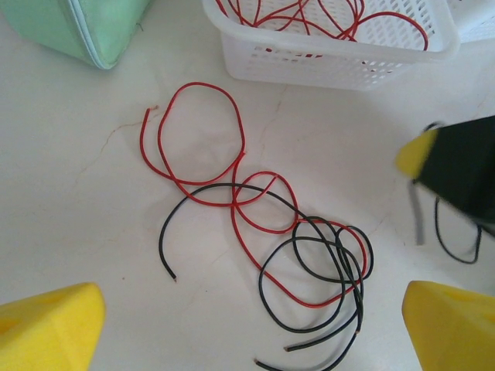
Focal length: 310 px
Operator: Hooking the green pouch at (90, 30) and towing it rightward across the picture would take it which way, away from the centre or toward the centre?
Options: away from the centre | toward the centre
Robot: toward the centre
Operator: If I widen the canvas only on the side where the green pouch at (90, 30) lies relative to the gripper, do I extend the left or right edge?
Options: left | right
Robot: left
